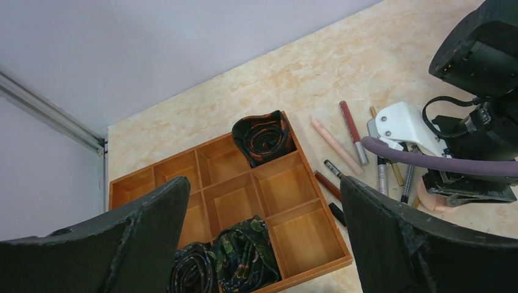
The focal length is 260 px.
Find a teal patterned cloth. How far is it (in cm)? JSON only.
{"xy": [242, 251], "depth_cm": 34.0}
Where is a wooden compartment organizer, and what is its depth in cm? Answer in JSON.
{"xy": [272, 190], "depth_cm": 44.2}
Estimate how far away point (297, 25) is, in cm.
60.4
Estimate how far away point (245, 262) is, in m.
0.33
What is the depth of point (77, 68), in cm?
50.9
